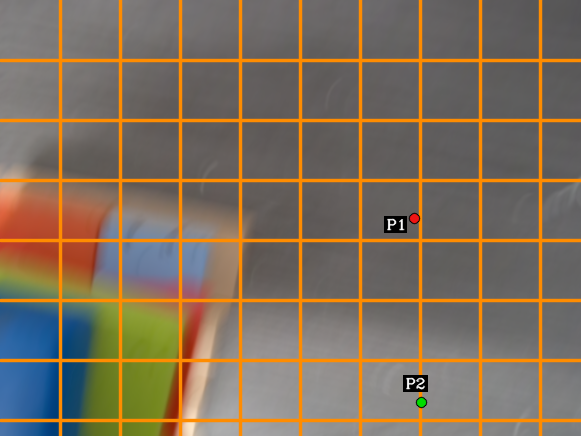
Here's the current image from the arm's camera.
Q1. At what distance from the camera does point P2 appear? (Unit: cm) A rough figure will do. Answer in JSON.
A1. {"answer_cm": 15}

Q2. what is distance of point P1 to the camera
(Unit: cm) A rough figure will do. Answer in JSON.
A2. {"answer_cm": 15}

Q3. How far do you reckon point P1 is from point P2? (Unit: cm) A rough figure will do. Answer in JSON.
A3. {"answer_cm": 6}

